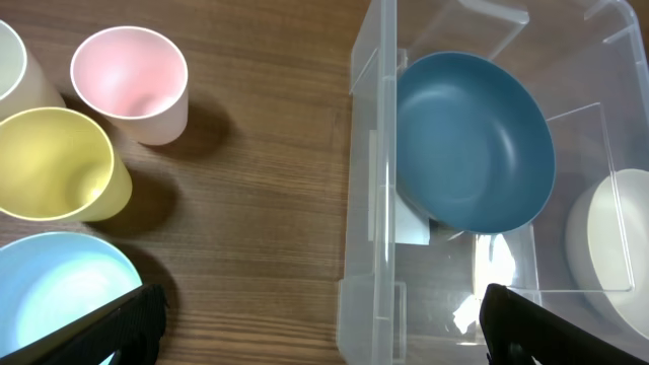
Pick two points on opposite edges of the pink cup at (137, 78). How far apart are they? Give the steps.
Actual size ≈ 7.6 cm
Opposite edges: (107, 119), (168, 39)
Size in pixels = √((168 − 107)² + (119 − 39)²) = 101 px
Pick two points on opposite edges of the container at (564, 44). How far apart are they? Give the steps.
Actual size ≈ 25.8 cm
Opposite edges: (350, 182), (600, 182)
Size in pixels = 600 − 350 = 250 px
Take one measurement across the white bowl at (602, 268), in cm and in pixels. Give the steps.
Actual size ≈ 13.5 cm
Opposite edges: (607, 177), (607, 317)
Size in pixels = 317 − 177 = 140 px
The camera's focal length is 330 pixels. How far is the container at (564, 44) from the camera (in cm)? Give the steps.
Distance from the camera = focal length × actual size ÷ size in pixels = 330 × 25.8 ÷ 250 = 34.1 cm
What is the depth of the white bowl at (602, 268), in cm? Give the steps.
Distance from the camera = focal length × actual size ÷ size in pixels = 330 × 13.5 ÷ 140 = 31.8 cm
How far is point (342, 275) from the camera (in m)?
0.324
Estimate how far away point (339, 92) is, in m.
0.375
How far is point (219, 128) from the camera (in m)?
0.329
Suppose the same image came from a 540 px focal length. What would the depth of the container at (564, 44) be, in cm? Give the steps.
Distance from the camera = focal length × actual size ÷ size in pixels = 540 × 25.8 ÷ 250 = 55.7 cm
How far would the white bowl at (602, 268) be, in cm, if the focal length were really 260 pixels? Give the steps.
Distance from the camera = focal length × actual size ÷ size in pixels = 260 × 13.5 ÷ 140 = 25.1 cm
